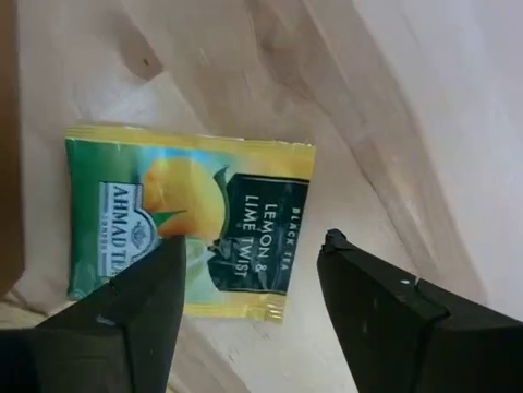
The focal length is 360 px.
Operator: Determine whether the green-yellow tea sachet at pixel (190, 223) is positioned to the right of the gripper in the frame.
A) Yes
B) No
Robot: B) No
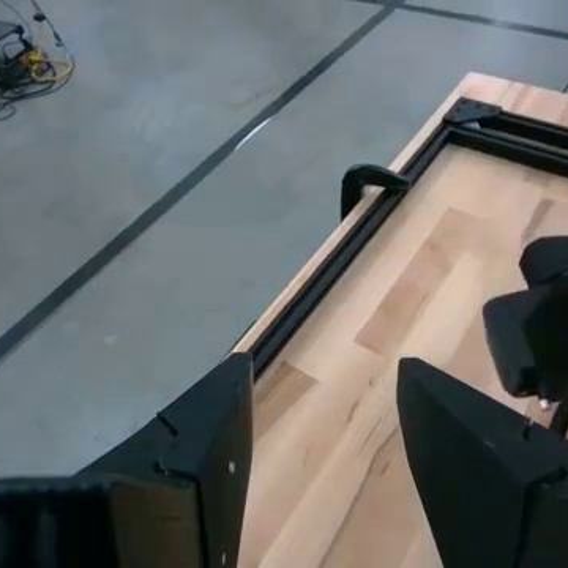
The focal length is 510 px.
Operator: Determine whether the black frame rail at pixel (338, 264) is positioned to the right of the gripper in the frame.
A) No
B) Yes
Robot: B) Yes
